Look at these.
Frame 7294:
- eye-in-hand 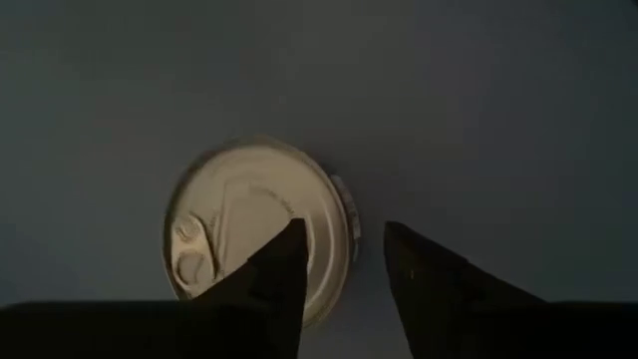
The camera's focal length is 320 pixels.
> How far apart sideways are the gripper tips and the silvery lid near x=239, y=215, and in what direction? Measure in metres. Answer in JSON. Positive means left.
{"left_m": 0.045}
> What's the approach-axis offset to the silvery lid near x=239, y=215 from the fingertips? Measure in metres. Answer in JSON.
{"result_m": 0.028}
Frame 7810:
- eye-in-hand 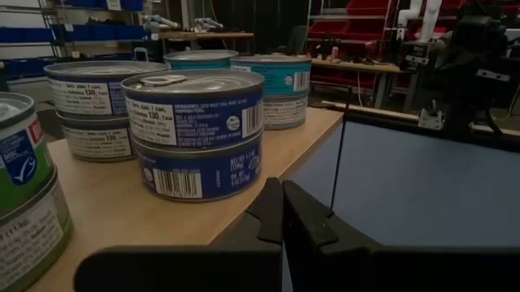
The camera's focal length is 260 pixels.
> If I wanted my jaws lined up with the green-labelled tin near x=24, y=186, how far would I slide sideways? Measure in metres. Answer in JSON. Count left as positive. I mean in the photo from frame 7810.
{"left_m": 0.094}
